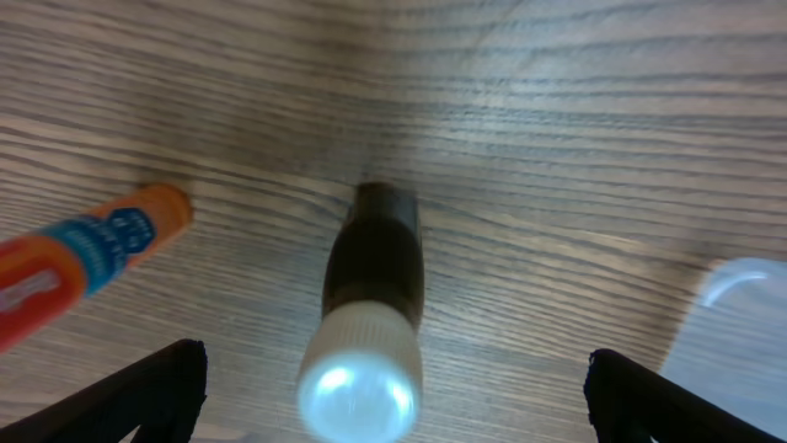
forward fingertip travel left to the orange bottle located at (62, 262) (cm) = 3.4
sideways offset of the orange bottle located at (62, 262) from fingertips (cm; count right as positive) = -10.3
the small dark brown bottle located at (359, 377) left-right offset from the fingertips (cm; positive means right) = -0.7
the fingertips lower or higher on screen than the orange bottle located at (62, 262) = lower
